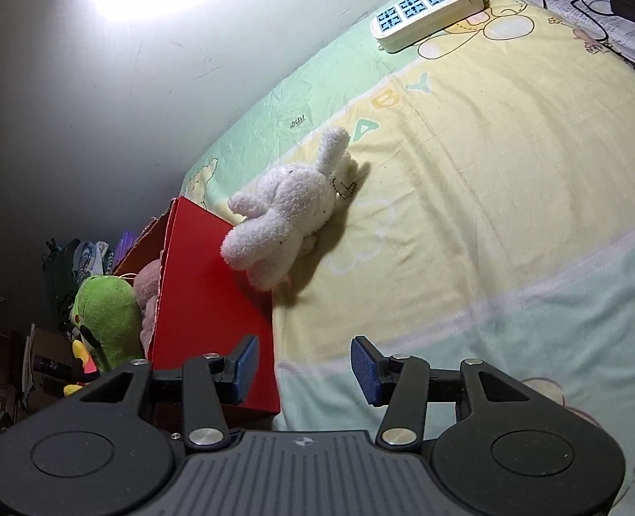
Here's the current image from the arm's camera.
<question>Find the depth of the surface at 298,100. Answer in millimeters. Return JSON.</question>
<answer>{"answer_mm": 512}</answer>
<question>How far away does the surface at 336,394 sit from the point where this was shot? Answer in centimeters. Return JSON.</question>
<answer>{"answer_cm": 24.8}</answer>
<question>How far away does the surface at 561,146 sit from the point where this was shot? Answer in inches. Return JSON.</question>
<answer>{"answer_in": 7.6}</answer>
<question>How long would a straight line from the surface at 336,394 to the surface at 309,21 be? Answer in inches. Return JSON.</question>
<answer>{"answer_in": 24.1}</answer>
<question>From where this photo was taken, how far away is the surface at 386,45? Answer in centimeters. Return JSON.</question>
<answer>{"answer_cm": 37.8}</answer>
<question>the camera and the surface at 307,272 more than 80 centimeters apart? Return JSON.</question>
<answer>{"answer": false}</answer>
